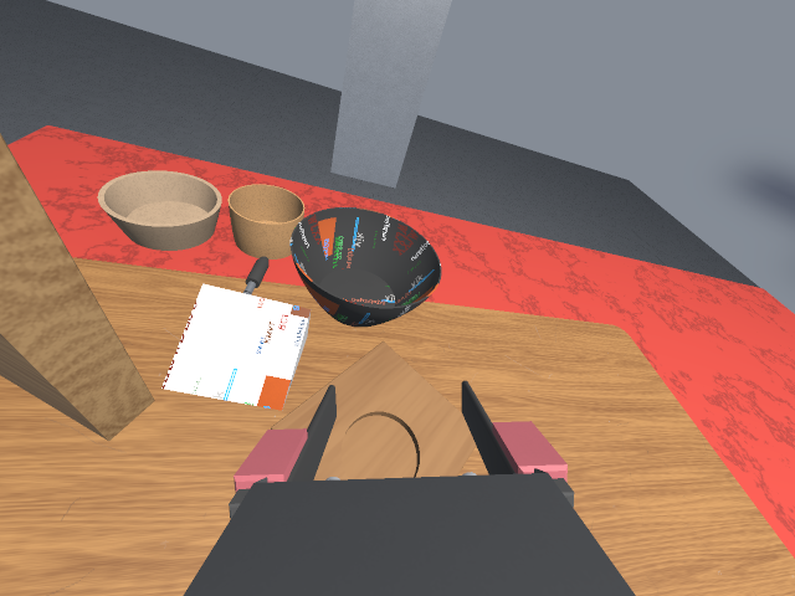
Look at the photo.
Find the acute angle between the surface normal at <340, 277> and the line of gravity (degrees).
0
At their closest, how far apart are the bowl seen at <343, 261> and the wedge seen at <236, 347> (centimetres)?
1
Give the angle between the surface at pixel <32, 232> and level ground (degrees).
90
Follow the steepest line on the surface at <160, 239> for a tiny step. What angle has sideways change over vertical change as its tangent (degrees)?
16
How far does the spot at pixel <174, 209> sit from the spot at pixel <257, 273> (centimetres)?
13
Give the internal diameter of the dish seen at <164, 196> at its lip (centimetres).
8
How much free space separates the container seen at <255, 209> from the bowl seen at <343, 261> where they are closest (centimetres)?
3
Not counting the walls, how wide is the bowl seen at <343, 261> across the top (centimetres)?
12
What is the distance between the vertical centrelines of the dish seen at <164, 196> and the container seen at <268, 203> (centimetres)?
9
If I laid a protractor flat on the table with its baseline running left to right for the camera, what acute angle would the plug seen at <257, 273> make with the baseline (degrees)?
89
